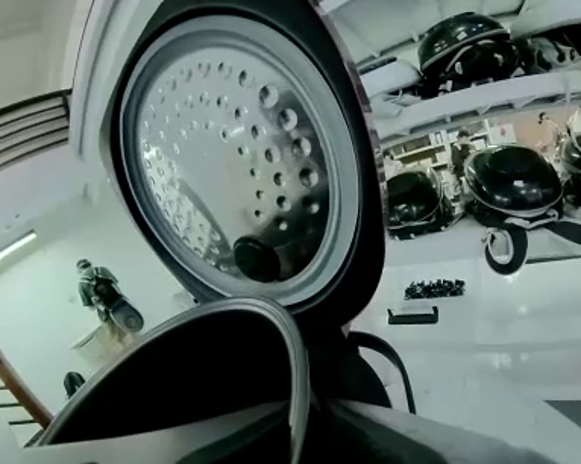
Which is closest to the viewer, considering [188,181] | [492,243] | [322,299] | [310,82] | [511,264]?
[310,82]

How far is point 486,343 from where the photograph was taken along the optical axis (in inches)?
23.40

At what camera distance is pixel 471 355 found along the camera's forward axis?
23.10 inches

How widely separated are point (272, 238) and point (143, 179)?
0.167 metres

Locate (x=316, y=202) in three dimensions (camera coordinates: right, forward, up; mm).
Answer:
(16, 148, 19)

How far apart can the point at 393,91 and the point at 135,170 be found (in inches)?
27.09

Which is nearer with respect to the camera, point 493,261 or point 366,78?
point 493,261

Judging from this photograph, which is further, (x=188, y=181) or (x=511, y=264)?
(x=511, y=264)

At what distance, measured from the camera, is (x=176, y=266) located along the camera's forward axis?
0.840 ft

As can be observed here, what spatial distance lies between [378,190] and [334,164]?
0.094ft

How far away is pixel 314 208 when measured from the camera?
0.150m

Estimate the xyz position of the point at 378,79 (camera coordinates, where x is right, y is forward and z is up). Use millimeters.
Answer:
(247, 634, 472)

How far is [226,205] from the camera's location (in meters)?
0.183

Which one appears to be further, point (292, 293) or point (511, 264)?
point (511, 264)

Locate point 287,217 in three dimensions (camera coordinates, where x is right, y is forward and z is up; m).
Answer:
(-0.002, 0.161, 0.010)

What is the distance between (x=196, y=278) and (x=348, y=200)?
195mm

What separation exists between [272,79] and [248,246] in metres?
0.118

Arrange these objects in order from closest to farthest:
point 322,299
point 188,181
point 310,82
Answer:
point 310,82, point 322,299, point 188,181

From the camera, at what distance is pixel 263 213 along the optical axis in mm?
169

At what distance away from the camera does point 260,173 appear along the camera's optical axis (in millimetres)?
160

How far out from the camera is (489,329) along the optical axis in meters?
0.628

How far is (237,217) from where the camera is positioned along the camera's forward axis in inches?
7.22
